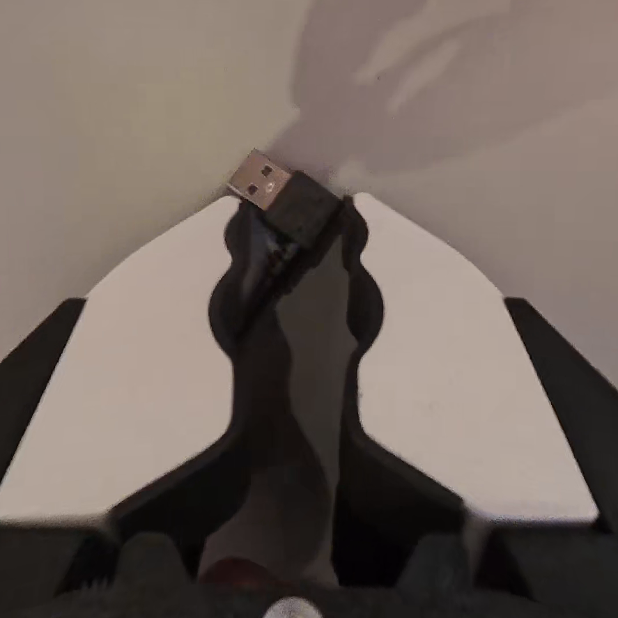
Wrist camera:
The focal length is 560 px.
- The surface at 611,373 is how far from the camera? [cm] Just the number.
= 14.5
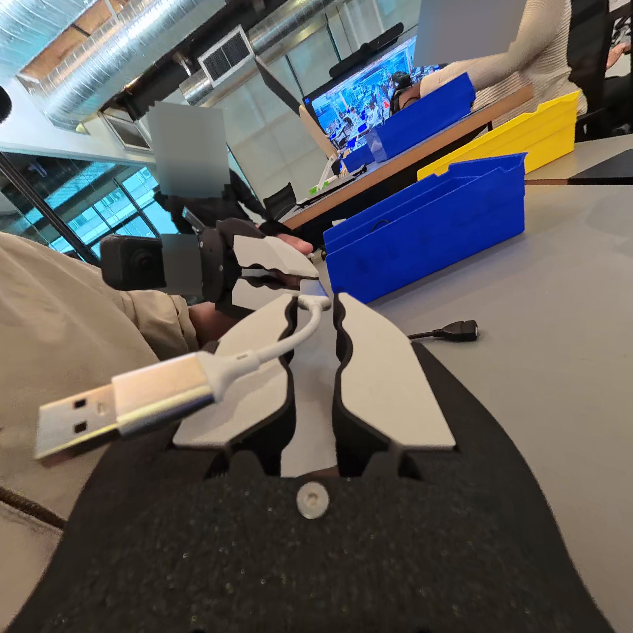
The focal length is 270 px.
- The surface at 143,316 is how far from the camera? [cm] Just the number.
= 40.9
